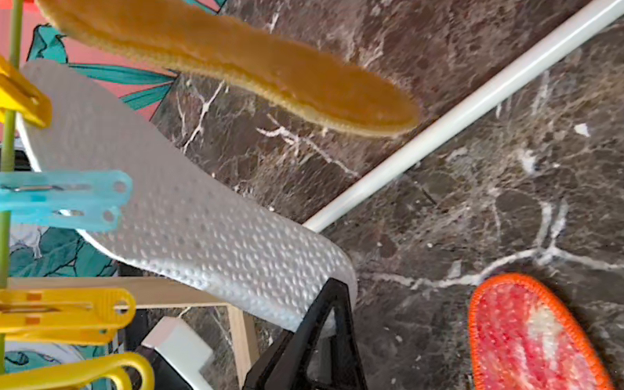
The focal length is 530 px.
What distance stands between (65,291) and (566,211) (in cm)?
25.1

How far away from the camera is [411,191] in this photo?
37.9 centimetres

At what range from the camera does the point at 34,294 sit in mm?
155

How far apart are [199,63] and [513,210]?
197 mm

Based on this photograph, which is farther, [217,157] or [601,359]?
[217,157]

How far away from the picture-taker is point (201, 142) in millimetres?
656

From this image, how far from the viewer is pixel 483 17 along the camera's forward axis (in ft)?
1.13

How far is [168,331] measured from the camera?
10.19 inches

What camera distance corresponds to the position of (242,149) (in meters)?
0.57

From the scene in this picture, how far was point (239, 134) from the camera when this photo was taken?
0.58 meters

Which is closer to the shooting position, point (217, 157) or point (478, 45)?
point (478, 45)

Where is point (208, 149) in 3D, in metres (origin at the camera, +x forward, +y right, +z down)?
(0.634, -0.129, -0.050)

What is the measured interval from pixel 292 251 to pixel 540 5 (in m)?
0.19

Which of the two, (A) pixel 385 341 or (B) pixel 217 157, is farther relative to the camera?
(B) pixel 217 157

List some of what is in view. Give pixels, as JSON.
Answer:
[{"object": "mustard insole", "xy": [224, 62]}, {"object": "blue-grey insole", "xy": [190, 220]}]

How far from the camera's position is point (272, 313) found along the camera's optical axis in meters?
0.29

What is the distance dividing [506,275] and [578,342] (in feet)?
0.15

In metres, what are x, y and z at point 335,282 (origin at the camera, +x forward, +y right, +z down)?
(0.316, 0.012, 0.049)
